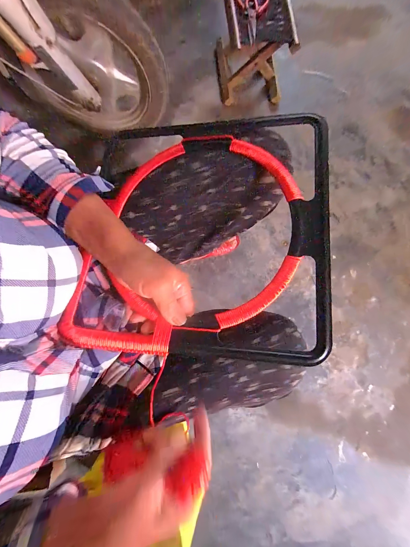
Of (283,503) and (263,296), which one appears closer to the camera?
(263,296)

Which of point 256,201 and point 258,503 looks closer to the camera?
point 256,201

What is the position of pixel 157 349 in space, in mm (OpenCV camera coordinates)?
(-58, 92, 268)

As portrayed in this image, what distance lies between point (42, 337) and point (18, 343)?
0.026 m

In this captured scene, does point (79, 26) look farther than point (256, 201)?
Yes

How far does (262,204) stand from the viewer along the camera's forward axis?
345mm

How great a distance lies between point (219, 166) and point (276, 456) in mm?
865

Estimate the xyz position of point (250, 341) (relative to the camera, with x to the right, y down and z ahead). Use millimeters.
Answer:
(69, 103, 332)

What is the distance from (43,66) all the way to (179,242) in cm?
56.7

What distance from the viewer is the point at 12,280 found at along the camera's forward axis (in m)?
0.197

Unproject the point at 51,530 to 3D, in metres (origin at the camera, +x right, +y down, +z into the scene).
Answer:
(-0.159, 0.266, 0.228)

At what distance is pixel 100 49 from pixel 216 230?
0.597 meters

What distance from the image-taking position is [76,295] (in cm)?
28.0

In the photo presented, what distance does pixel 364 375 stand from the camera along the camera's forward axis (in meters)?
0.744

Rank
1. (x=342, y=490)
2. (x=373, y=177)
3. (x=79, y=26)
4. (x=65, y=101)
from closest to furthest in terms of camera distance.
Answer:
(x=79, y=26) < (x=65, y=101) < (x=342, y=490) < (x=373, y=177)

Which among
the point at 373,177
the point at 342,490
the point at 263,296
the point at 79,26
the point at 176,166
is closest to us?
the point at 263,296

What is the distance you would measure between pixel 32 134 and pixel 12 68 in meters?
0.528

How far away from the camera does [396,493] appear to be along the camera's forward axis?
0.666 metres

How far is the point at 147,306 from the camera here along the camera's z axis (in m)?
0.280

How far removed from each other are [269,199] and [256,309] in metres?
0.178

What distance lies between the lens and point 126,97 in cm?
66.6

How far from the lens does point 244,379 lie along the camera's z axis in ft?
1.031

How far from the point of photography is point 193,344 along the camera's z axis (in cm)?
33.1
